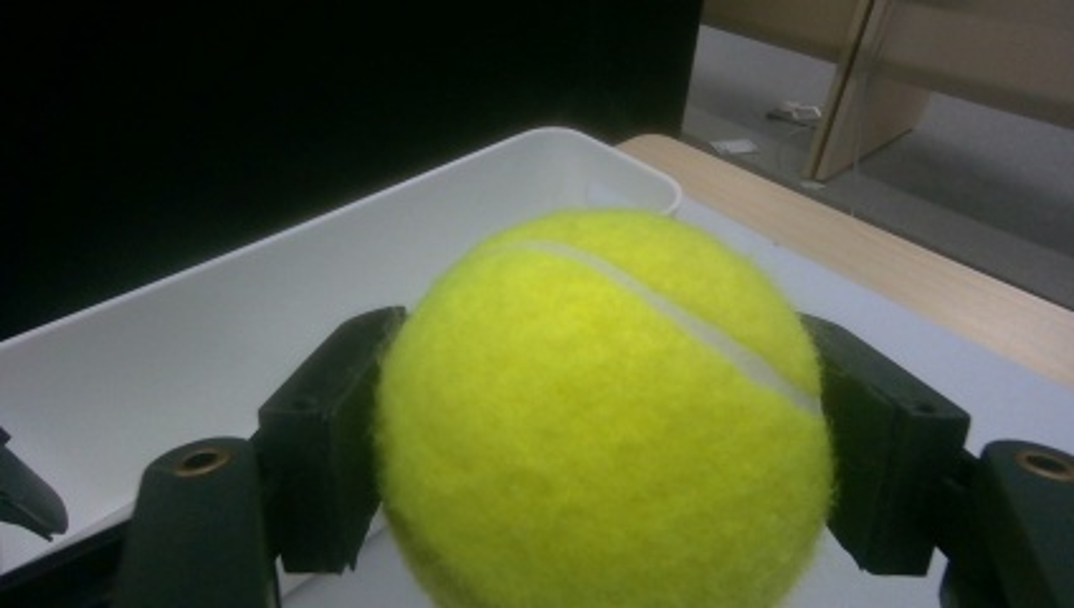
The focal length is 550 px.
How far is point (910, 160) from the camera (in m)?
1.707
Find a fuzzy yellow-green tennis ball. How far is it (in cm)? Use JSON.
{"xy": [606, 459], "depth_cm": 6.3}
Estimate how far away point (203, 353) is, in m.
0.224
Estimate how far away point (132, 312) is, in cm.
20.3
